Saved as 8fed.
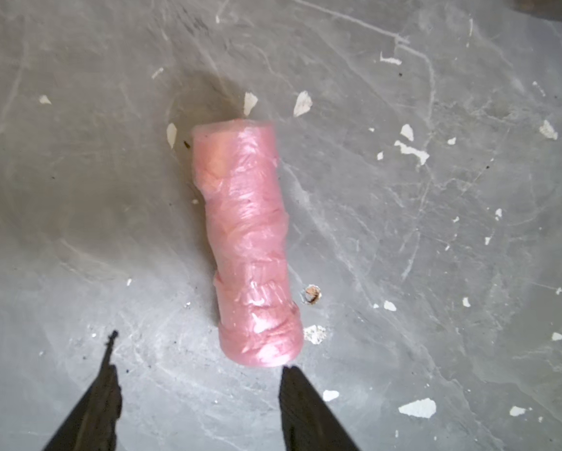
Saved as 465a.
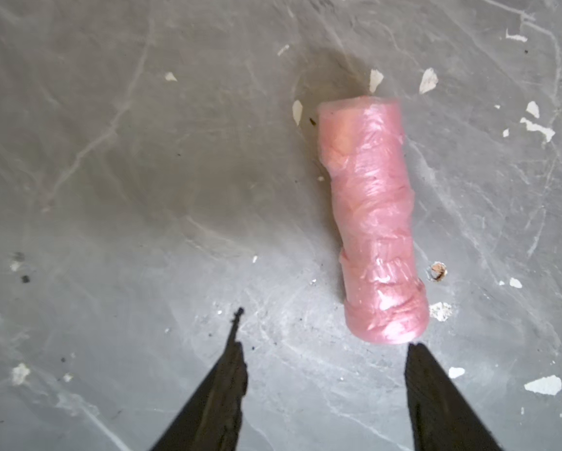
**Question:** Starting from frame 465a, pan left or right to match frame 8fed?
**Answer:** right

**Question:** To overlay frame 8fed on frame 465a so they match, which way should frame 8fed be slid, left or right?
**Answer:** right

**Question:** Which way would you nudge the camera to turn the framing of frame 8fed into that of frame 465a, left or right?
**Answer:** left

